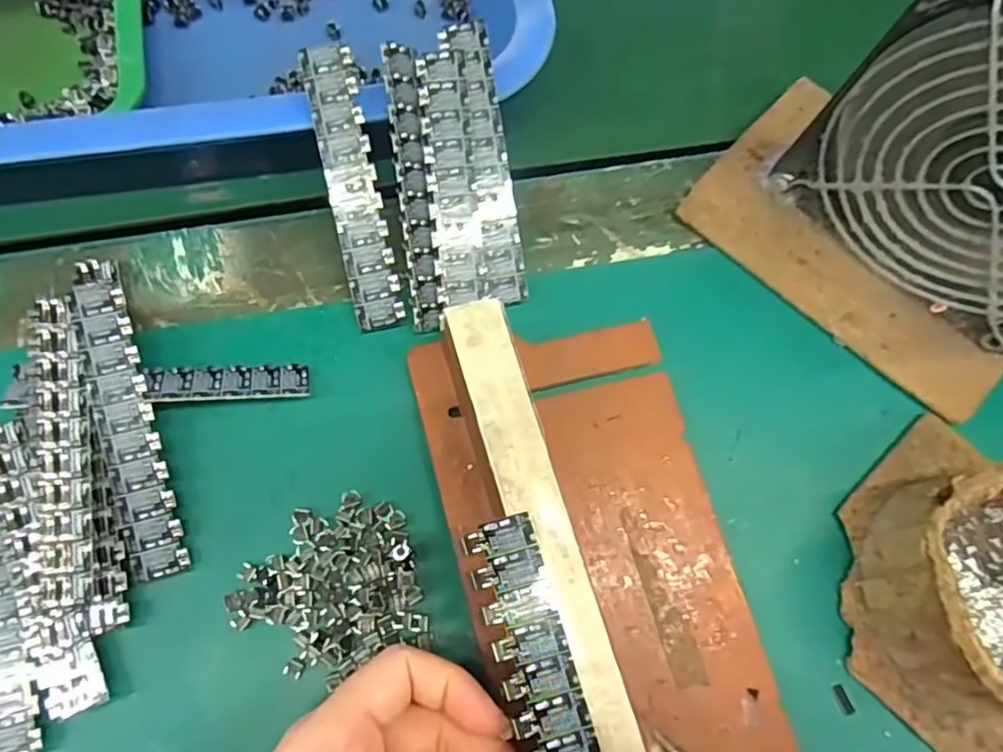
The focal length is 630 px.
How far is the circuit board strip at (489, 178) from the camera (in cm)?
25.3
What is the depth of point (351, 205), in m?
0.249
